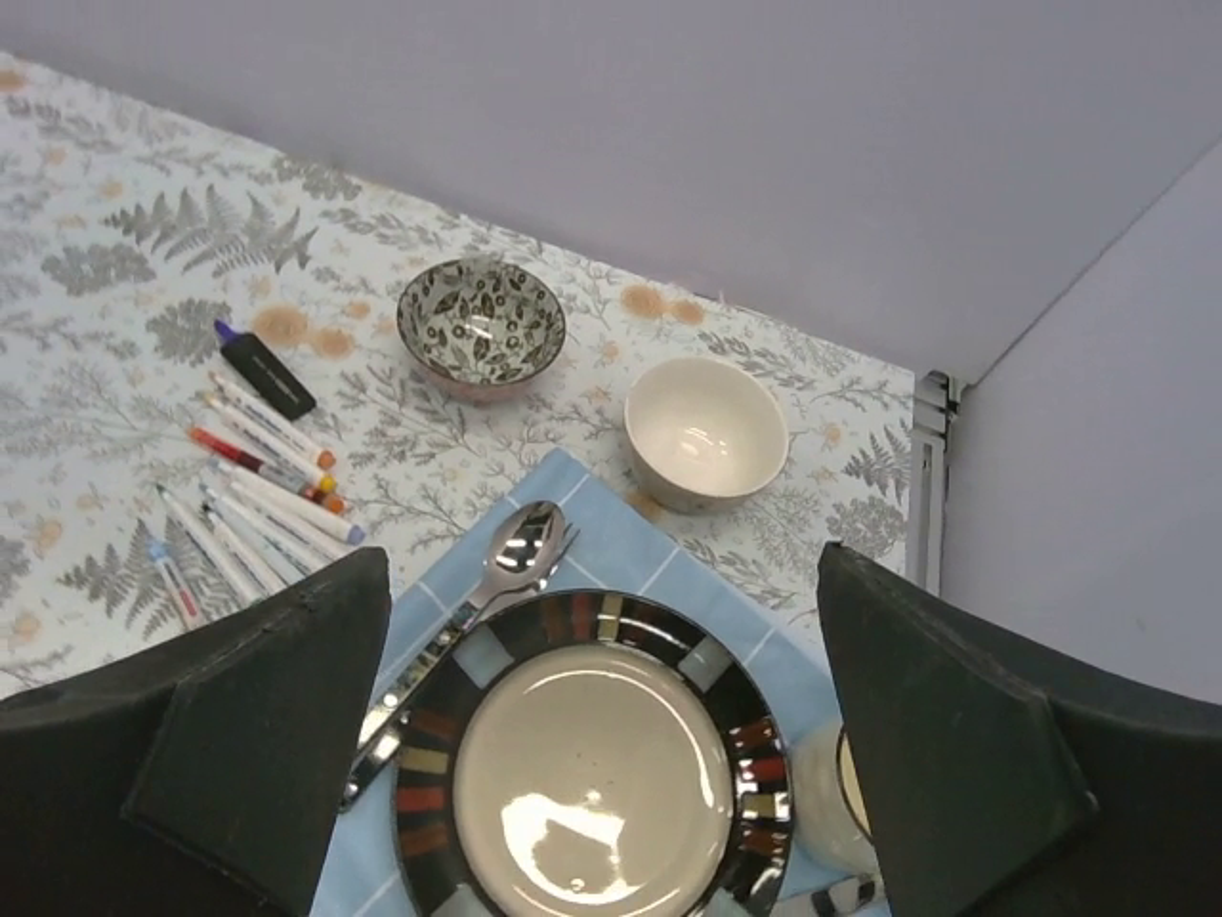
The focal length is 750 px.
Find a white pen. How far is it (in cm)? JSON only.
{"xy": [260, 411], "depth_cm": 50.7}
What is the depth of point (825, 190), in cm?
57.0
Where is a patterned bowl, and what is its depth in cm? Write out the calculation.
Position in the image: (482, 323)
Edge pixels: (426, 272), (532, 379)
Span in the image = sqrt((532 - 426)^2 + (379 - 272)^2) = 151 px
True span: about 10.8 cm
Distance = focal length * true span / span in the image = 750 * 10.8 / 151 = 53.6 cm
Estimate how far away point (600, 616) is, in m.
0.467
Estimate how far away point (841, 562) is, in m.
0.136
